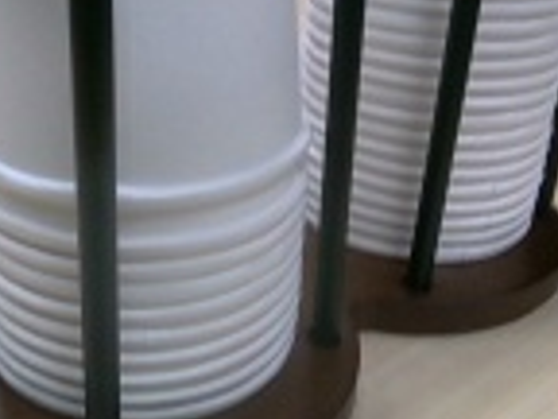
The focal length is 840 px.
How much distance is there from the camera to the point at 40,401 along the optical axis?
0.177 metres

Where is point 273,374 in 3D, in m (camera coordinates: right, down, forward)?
(-0.002, 0.037, 0.190)

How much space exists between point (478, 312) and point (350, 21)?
97 millimetres

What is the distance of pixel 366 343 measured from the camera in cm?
22.5

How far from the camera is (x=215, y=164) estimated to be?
15.6 centimetres

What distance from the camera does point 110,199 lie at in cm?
13.5

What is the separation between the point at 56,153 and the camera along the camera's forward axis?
0.152m

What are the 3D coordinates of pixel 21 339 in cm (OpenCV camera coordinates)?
(-5.4, 2.7, 17.4)

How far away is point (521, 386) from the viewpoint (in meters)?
0.216

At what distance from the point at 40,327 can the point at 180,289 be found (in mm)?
32

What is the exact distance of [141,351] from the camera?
16.6cm

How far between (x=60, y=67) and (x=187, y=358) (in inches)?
2.50

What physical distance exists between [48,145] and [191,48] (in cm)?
3.3

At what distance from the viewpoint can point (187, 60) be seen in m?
0.146

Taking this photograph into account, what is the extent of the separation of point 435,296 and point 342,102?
7.3 cm

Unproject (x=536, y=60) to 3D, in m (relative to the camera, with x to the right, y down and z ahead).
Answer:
(0.067, -0.039, 0.223)

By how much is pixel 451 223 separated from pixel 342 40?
81mm

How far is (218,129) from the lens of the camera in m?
0.154
